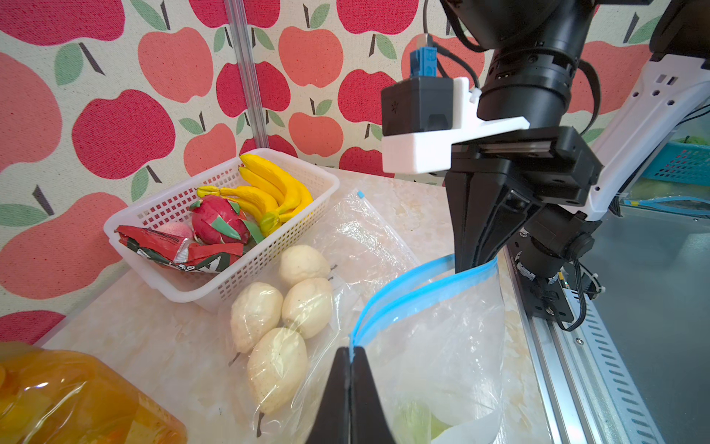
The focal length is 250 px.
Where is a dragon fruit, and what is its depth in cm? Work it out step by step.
Position in the image: (218, 227)
Edge pixels: (192, 219), (241, 219)
Apparent size = 241 - 192 = 49 px
Physical size ≈ 8.6 cm
Distance = focal length × physical size / apparent size = 250 × 8.6 / 49 = 43.9 cm
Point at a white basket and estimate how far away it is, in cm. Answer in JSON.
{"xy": [205, 289], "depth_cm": 32.1}
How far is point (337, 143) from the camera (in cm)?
79.8
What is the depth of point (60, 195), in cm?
39.8
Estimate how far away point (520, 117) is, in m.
0.151
